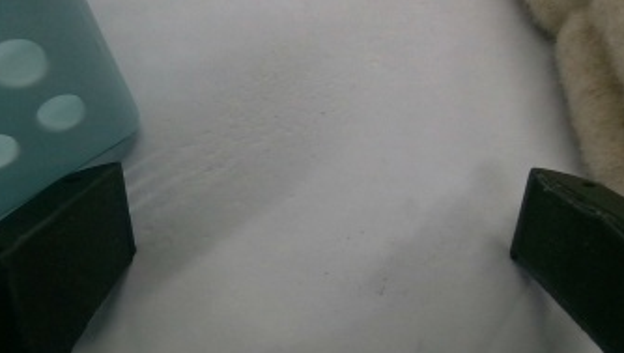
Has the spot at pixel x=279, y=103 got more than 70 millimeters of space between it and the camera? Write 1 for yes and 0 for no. 1
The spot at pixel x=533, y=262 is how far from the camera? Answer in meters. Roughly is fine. 0.08 meters
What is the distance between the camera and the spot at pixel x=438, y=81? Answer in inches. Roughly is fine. 5 inches
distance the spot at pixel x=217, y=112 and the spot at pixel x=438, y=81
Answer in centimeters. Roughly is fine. 6 centimeters
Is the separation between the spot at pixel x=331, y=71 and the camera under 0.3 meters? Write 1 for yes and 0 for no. 1
